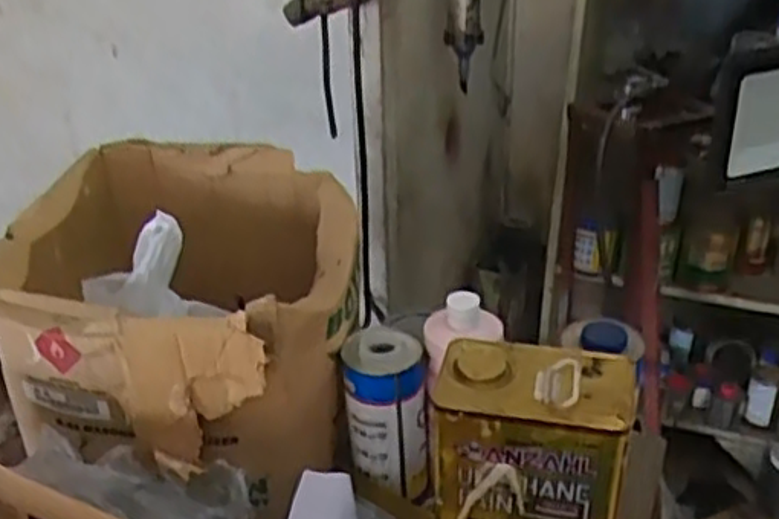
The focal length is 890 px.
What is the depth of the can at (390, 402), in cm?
95.2
